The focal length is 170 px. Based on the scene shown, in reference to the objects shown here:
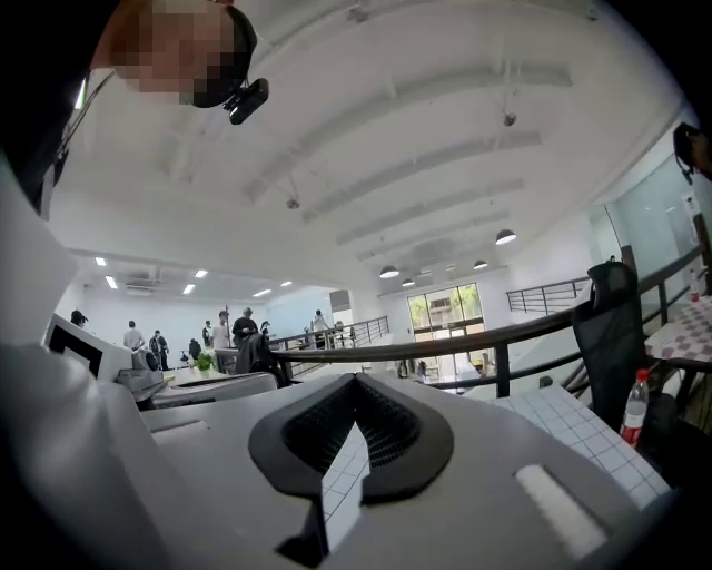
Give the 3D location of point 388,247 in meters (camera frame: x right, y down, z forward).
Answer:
(0.989, -1.281, 5.136)

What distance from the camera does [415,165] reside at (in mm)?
2578

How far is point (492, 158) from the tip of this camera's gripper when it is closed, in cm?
424.7

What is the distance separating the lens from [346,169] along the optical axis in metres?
2.60

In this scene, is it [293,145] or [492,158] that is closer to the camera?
[293,145]

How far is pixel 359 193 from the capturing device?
10.103ft

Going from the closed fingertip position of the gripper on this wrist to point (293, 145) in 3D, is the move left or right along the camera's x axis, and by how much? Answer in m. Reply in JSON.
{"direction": "left", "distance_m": 0.872}

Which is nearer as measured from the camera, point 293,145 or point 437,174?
point 293,145

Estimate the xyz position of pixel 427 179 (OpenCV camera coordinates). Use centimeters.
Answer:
(144.1, -222.7, 293.7)

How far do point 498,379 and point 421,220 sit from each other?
4324 mm

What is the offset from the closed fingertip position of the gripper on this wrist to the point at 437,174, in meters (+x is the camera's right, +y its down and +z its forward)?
(1.617, -2.343, 2.685)

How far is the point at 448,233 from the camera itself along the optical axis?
447.5 centimetres

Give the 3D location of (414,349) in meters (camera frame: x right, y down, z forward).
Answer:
(0.276, 0.293, 0.763)

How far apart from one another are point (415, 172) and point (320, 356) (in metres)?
3.27

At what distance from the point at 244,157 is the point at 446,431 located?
116.34 inches

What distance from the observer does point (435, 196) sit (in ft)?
11.24

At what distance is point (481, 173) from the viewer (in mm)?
2634

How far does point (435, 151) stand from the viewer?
7.605 ft

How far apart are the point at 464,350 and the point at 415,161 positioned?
10.711 ft

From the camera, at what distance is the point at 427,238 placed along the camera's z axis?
183.46 inches

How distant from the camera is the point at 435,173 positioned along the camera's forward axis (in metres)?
2.76

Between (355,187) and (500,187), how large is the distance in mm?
3433

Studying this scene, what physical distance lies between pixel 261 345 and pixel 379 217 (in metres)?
3.95
